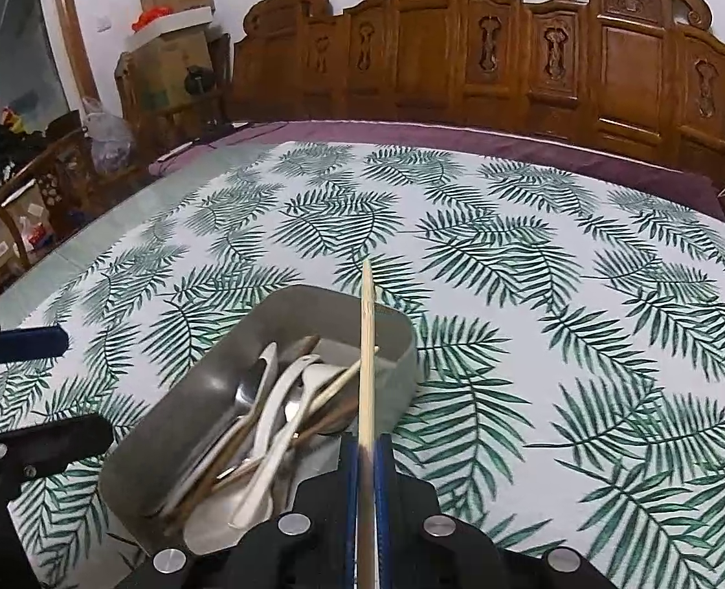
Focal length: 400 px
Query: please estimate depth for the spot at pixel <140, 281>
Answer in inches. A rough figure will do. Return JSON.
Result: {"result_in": 19}
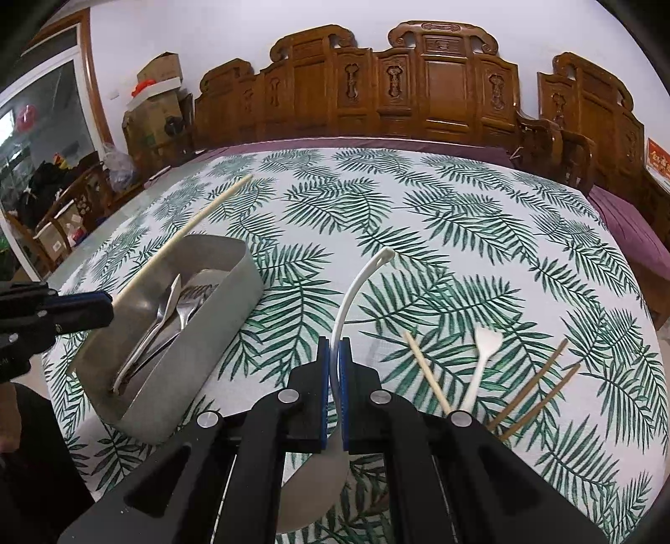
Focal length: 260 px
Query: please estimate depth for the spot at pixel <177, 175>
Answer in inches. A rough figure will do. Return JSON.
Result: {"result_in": 30}
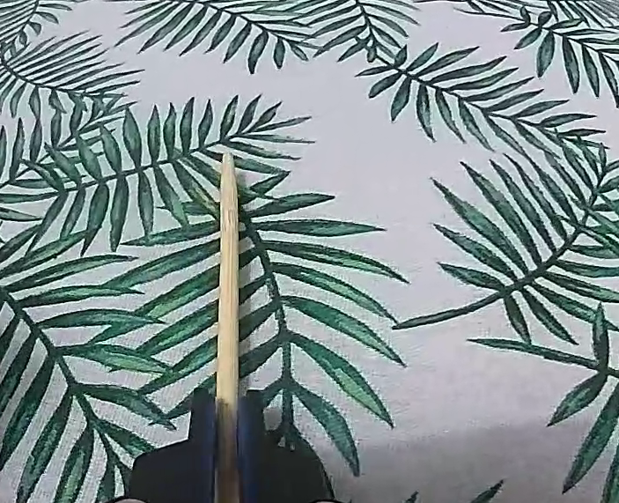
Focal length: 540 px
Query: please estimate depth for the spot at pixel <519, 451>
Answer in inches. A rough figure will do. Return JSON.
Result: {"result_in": 5}
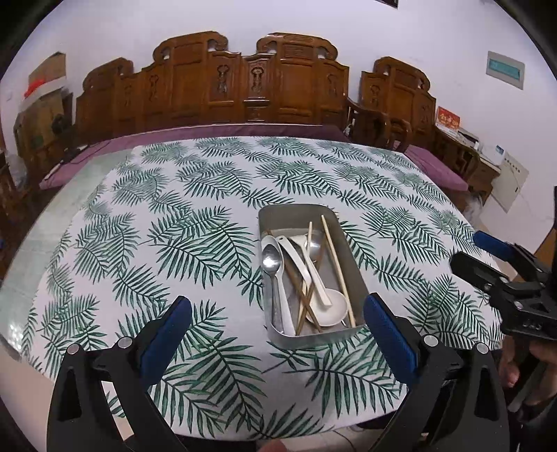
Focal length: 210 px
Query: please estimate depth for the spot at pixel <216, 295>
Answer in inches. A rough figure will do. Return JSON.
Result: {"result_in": 11}
